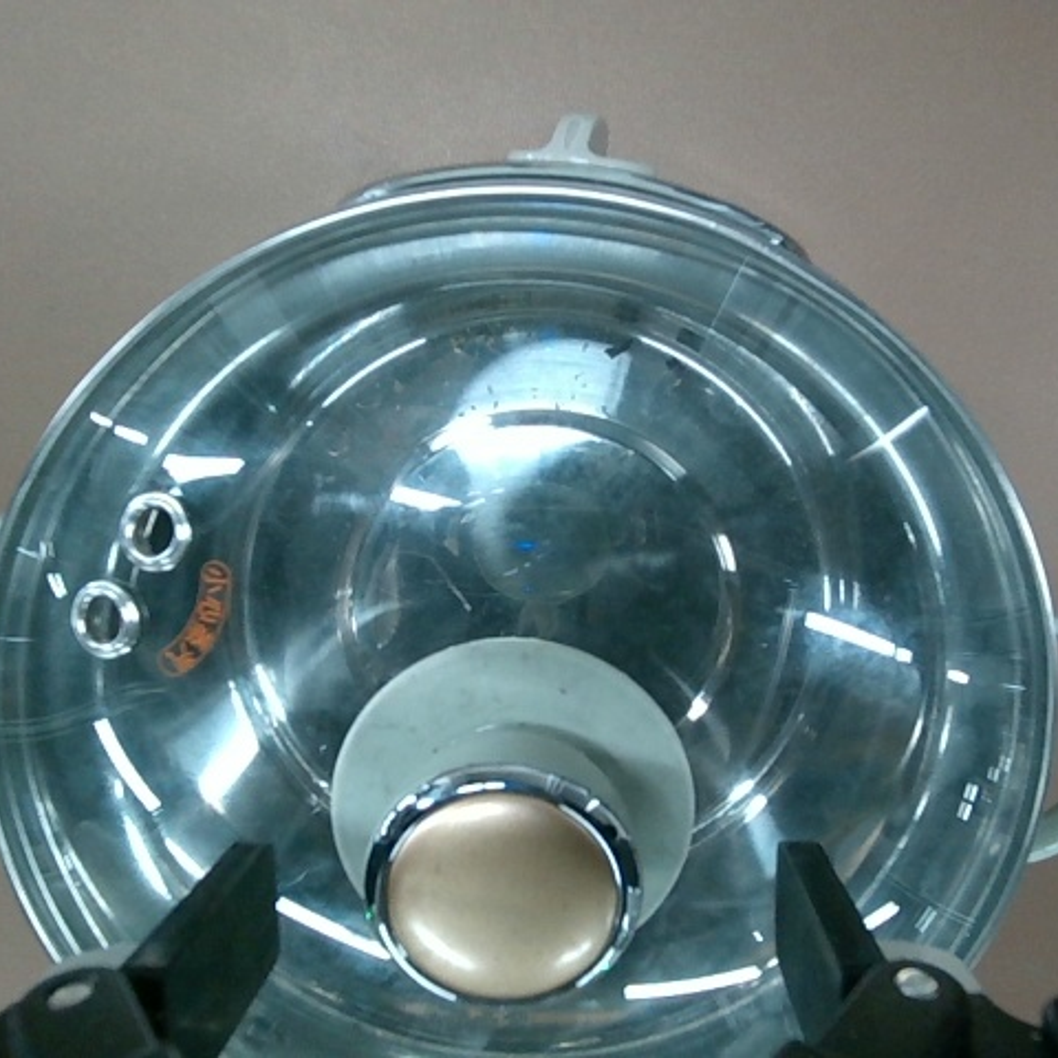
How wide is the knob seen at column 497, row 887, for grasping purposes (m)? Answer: 0.069 m
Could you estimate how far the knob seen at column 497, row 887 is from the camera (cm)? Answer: 14.0 cm
